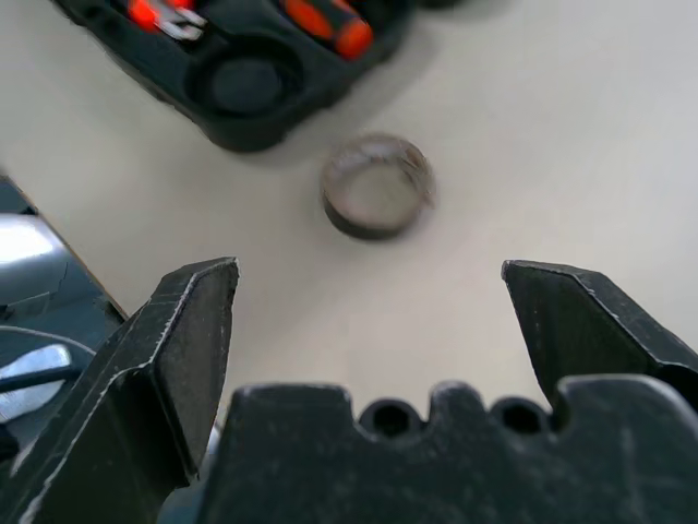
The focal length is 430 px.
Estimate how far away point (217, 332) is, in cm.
8.4
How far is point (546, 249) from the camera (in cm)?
20.9
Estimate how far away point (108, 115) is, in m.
0.230
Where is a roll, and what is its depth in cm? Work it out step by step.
Position in the image: (376, 186)
Edge pixels: (328, 217), (423, 154)
Apparent span = sqrt((423 - 328)**2 + (217 - 154)**2) = 114 px
Real span ~ 5.8 cm
Depth = focal length * real span / apparent span = 430 * 5.8 / 114 = 21.9 cm
